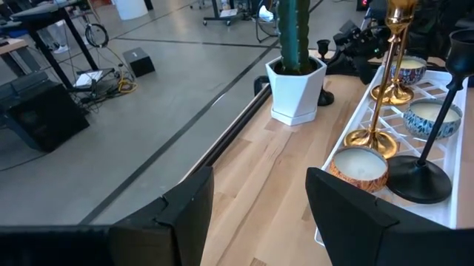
To reach the blue-patterned cup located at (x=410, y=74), what x, y, z offset in centimeters should be added to the fingertip position? Axes are the camera's: x right, y forward, z up.
Answer:
[28.8, 30.3, 12.5]
